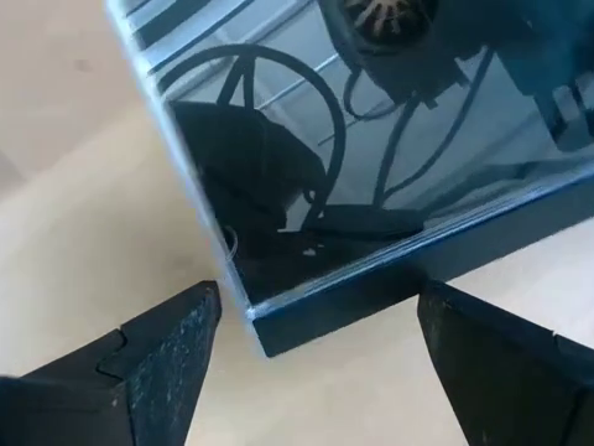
Do you think the point at x=572, y=213 or the point at x=533, y=356 is closer to the camera?
point at x=533, y=356
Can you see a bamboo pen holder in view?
No, there is no bamboo pen holder in view.
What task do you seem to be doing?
Reaching to grasp a flat, glossy case
how far is it the black jewel case at x=389, y=186 to the point at x=501, y=281
In inches, please. Digits only.
1.9
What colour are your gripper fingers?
My gripper fingers are black.
